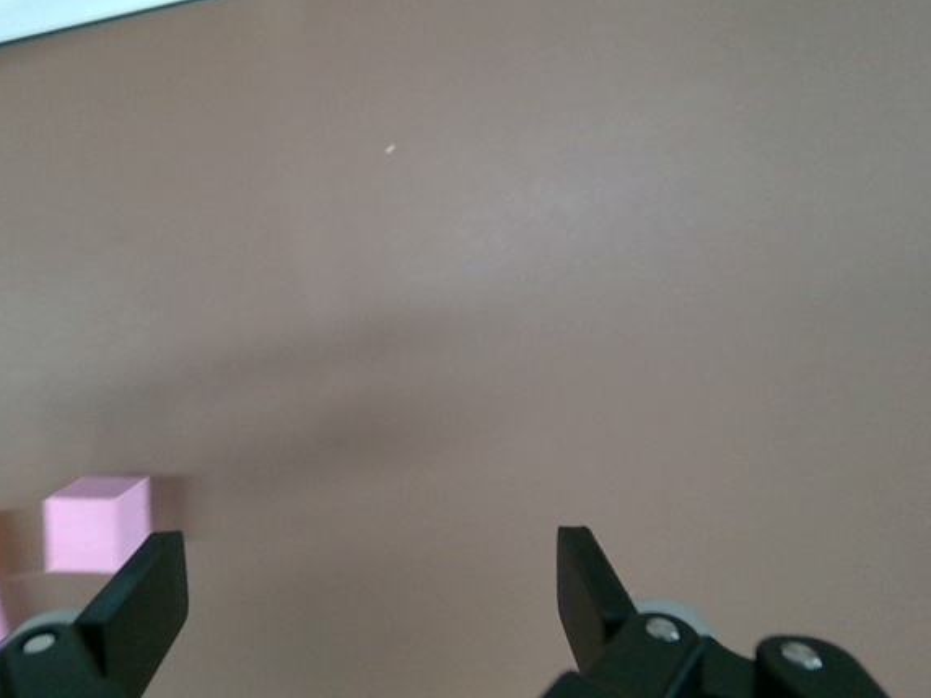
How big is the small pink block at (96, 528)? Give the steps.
True size ≈ 8.1 cm
Opposite edges: (96, 477), (96, 571)
Size in pixels = 571 - 477 = 94 px
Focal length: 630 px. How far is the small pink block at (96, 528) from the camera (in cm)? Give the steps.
Depth = focal length * true size / size in pixels = 630 * 8.1 / 94 = 54.3 cm
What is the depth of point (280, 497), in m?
0.575
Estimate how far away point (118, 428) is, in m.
0.579
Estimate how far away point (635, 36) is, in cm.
53.7
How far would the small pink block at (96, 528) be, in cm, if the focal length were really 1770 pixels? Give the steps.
Depth = focal length * true size / size in pixels = 1770 * 8.1 / 94 = 152.5 cm
